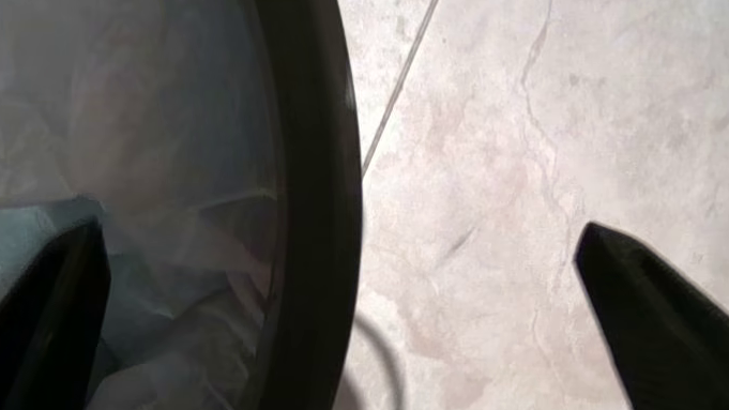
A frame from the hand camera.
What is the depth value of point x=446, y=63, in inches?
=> Around 16.1 inches
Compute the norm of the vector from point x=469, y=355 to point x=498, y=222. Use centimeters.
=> Around 9.0 centimeters
